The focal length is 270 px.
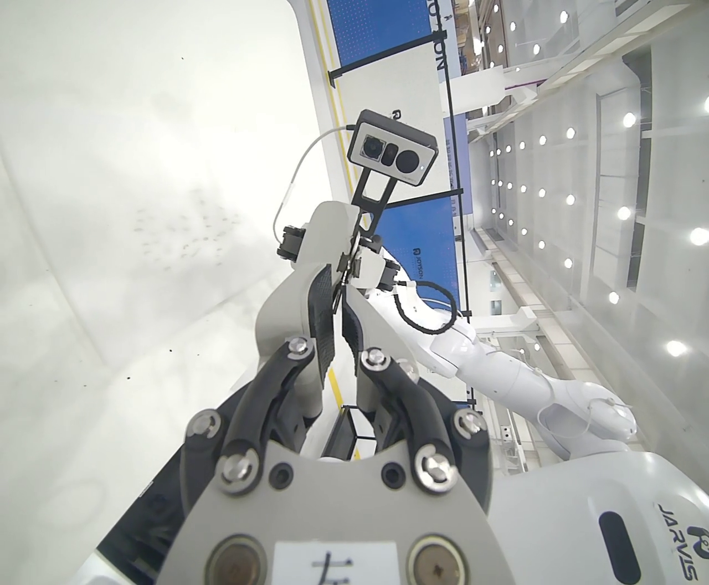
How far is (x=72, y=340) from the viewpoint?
0.604ft

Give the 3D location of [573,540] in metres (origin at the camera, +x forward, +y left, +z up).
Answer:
(0.248, -0.242, -0.263)

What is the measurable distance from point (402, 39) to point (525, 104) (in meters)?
4.572

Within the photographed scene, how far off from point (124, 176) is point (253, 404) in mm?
259

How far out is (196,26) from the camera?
0.963ft

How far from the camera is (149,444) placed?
234 millimetres

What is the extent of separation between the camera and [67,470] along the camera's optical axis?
0.570 ft

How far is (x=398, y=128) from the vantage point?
0.195 meters

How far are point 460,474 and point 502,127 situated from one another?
8511 mm

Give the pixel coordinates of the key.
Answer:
(344, 267)

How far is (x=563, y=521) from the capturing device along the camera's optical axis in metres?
0.268

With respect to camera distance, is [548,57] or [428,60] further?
[548,57]

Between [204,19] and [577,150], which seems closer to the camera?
[204,19]

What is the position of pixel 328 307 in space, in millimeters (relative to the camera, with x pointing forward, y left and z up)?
(119, 7, -7)

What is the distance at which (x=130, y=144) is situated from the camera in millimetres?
226

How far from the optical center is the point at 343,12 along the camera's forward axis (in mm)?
2216

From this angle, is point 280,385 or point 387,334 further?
point 387,334

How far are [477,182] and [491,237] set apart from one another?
1.511 m
